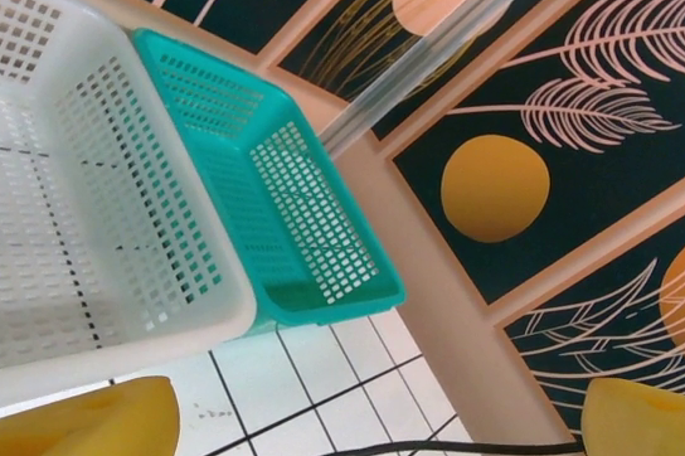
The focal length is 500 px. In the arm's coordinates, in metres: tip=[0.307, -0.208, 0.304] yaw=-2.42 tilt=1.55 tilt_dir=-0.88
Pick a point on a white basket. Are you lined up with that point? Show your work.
White basket: pixel (106, 271)
Going straight down, the gripper lands: below the image
Error right in the image ≈ -0.039 m
Error up in the image ≈ 0.278 m
Image right, in the arm's axes = (cos(yaw), sin(yaw)) = (cos(-2.42), sin(-2.42)) = (-0.751, -0.661)
Image up, in the arm's axes = (-sin(yaw), cos(yaw)) = (0.661, -0.751)
Move = error right × image right + error up × image up = -0.039 × (-0.751, -0.661) + 0.278 × (0.661, -0.751) = (0.213, -0.183) m
Target = tip + move = (0.307, -0.208) + (0.213, -0.183) = (0.520, -0.391) m
Length of the move = √(0.213² + (-0.183)²) = 0.281 m
Lined up (within 0.02 m)? 0.281 ≥ 0.02, so no
